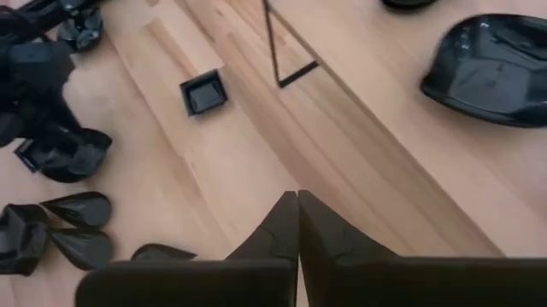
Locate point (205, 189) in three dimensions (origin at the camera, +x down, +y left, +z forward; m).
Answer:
(0.045, 0.088, 0.370)

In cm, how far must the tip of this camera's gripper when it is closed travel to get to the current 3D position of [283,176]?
25.0

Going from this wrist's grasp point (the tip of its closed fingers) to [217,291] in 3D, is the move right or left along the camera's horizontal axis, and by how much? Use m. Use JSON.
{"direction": "left", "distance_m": 0.018}

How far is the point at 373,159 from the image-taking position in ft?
1.142

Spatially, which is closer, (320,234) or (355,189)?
(320,234)

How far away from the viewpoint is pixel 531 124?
167mm

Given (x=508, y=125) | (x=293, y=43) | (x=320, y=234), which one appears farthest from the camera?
(x=293, y=43)

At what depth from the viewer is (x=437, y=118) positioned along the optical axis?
20.2cm

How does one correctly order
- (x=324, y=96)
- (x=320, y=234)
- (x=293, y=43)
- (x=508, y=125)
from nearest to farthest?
1. (x=320, y=234)
2. (x=508, y=125)
3. (x=324, y=96)
4. (x=293, y=43)

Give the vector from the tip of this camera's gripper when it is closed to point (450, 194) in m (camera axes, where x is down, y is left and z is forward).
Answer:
(0.007, -0.109, 0.075)

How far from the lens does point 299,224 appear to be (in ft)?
0.261

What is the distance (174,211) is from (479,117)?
33.8cm

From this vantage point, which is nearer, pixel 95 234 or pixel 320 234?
pixel 320 234

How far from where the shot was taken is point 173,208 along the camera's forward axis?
1.207 feet

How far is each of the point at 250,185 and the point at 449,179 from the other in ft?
0.756

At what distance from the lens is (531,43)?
0.182 m

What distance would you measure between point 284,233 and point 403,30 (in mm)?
232

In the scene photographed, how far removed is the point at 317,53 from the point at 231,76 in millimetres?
217

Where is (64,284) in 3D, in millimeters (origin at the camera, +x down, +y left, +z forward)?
(167, 268, 355)

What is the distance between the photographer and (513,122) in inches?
6.66

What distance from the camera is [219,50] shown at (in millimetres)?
448

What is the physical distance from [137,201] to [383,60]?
0.346m

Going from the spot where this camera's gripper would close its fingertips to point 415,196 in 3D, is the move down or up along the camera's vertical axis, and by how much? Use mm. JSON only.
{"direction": "down", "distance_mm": 30}

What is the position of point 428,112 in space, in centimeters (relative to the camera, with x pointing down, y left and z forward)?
(-3.2, -11.6, 20.4)

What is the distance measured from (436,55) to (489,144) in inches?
2.86

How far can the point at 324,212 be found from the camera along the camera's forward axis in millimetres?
84
